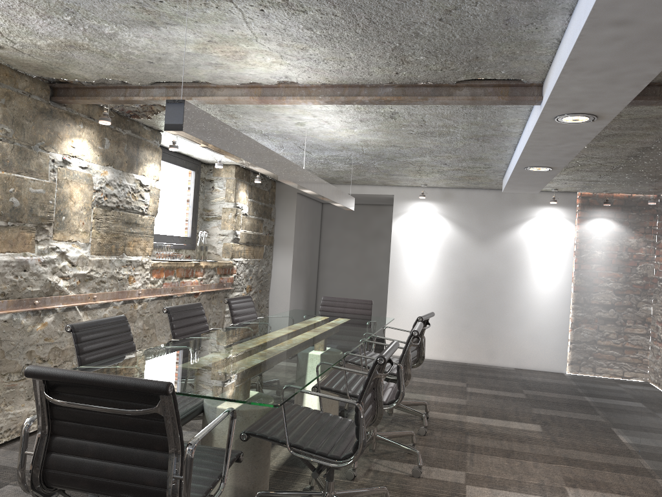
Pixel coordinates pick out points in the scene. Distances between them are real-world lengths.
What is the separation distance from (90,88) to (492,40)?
2420 millimetres

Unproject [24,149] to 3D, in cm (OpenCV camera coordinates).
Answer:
(-178, -57, 333)

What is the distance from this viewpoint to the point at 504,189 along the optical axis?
592 cm

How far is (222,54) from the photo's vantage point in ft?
9.02

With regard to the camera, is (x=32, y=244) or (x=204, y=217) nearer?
(x=32, y=244)

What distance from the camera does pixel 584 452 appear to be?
388 cm

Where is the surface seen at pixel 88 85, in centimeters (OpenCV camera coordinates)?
(-147, -99, 348)

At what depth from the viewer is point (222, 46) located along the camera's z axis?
104 inches

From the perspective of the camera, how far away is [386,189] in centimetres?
733

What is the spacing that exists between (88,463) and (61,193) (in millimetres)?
2352

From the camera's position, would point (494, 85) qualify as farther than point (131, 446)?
Yes

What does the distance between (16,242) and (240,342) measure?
144 centimetres

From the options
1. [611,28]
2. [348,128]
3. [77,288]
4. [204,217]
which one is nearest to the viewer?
[611,28]

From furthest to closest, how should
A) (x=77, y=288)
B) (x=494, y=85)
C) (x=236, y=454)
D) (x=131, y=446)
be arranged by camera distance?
1. (x=77, y=288)
2. (x=494, y=85)
3. (x=236, y=454)
4. (x=131, y=446)

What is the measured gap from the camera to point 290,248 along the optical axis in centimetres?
761

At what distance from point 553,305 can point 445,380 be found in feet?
6.11

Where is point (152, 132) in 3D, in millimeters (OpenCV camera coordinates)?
(-1444, -937, 4631)

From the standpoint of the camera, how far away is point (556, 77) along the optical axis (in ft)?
7.84

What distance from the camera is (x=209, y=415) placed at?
267 cm

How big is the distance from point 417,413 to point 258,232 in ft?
12.0

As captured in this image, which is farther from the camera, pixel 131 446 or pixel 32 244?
pixel 32 244

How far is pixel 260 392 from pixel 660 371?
2.78 m

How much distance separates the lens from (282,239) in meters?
7.64
